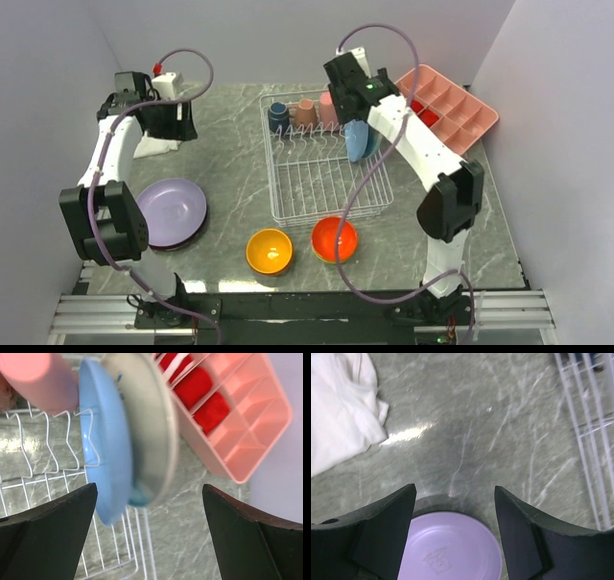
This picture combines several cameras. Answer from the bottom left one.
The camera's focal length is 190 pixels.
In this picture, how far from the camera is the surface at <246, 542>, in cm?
about 7.7 centimetres
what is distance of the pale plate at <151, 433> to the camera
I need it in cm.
about 19.4 centimetres
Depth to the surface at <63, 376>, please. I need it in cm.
about 21.9 centimetres
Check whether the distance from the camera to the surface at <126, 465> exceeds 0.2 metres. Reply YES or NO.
NO
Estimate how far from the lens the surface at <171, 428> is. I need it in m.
about 0.169 metres
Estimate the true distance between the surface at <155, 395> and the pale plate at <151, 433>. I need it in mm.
about 37 millimetres
